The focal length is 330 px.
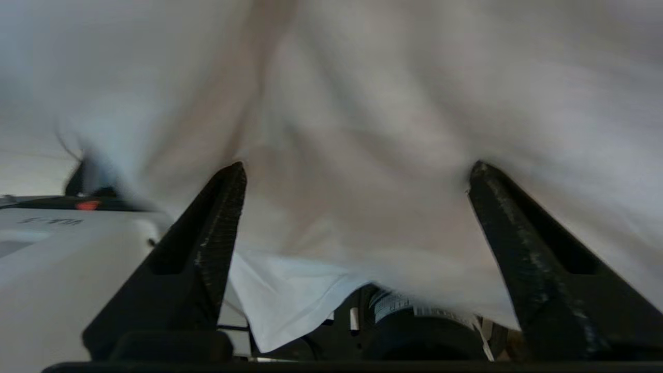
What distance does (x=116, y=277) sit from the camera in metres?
0.300

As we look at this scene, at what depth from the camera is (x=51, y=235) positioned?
289 millimetres

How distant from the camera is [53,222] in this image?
0.321m

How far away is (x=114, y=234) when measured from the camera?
30.4 cm

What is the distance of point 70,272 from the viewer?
26.3 centimetres

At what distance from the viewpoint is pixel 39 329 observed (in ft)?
0.786

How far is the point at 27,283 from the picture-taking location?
23.3 centimetres
